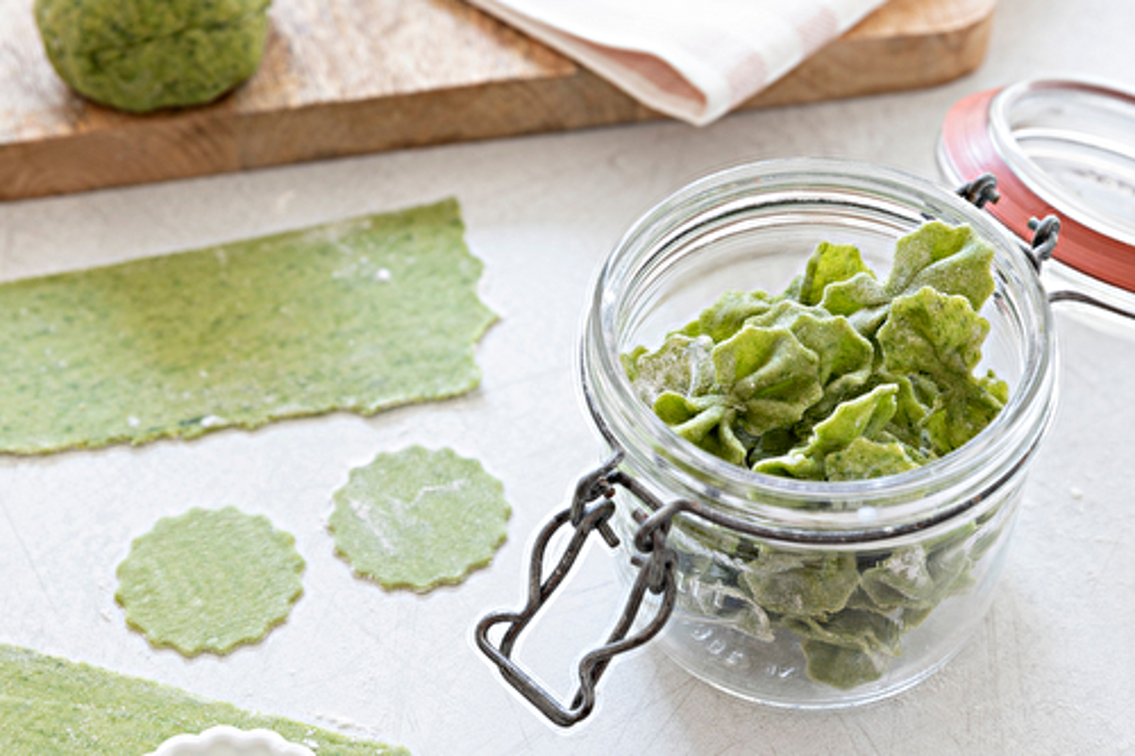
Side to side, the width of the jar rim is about 100 mm.
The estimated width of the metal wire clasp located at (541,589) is 31 mm.
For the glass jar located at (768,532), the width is 100 mm.
